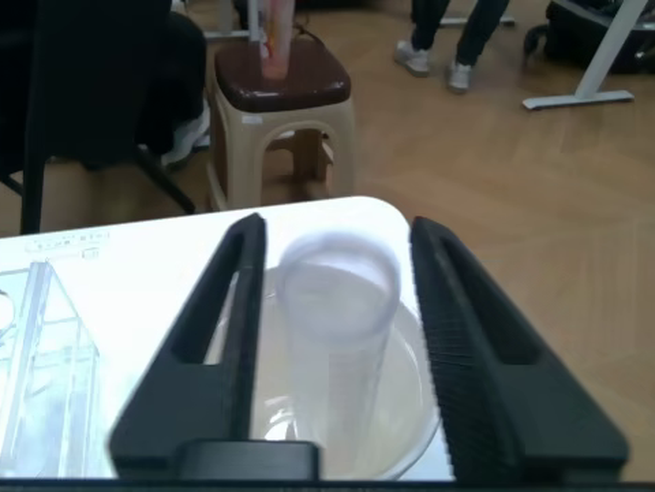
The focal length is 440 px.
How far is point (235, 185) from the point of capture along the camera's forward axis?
101.9 cm

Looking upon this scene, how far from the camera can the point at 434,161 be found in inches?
63.35

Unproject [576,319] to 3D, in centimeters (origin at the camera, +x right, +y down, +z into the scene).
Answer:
(64.2, 18.9, 117.0)

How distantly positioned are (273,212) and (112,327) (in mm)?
128

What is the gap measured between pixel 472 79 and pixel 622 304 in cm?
127.1

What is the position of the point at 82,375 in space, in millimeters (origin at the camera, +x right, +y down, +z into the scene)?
(-119, 63, 208)

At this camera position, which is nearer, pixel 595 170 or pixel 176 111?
pixel 176 111

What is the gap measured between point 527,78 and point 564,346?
1511 millimetres

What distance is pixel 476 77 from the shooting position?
6.938ft

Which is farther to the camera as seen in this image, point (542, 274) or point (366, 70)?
point (366, 70)

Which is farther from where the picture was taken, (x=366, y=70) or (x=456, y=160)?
(x=366, y=70)

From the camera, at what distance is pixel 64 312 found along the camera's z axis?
0.748 feet

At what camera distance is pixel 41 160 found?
0.75m

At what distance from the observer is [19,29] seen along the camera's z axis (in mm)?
627

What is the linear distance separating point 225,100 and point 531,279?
0.93m

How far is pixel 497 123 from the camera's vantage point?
6.002 feet

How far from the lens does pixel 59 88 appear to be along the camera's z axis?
668mm

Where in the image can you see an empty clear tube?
(335,321)
